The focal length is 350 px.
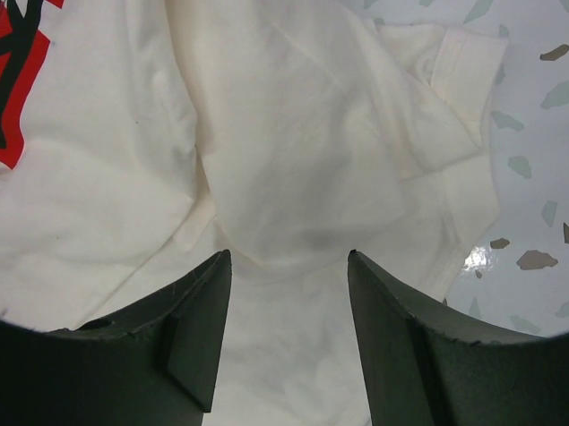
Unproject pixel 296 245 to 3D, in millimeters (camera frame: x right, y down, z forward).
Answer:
(7, 19, 207)

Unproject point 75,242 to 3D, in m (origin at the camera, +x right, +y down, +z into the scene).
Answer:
(-0.147, 0.021, 0.249)

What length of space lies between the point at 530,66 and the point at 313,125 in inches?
4.84

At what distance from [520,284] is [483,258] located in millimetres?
26

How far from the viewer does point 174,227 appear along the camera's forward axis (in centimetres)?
23.4

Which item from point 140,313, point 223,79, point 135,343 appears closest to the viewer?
point 135,343

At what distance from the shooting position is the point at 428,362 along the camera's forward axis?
0.203 ft

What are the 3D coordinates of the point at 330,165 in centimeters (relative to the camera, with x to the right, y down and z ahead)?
(2.4, -2.5, 18.3)

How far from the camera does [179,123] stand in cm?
16.2

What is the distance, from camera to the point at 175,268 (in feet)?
0.779

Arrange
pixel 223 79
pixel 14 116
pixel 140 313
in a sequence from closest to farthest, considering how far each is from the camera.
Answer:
1. pixel 140 313
2. pixel 223 79
3. pixel 14 116

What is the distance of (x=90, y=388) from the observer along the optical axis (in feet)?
0.173

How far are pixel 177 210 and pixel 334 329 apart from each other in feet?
0.415

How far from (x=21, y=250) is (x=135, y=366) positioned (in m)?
0.259

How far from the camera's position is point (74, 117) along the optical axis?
0.219 metres

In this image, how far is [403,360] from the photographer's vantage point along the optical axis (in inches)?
2.98

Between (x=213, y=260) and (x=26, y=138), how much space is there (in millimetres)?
196

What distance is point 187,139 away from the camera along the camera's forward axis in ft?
0.543

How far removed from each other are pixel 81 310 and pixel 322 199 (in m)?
0.196

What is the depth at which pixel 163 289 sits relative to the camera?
101mm

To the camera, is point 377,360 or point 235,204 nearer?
point 377,360

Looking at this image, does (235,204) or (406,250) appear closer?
(235,204)

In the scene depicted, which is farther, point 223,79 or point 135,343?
point 223,79
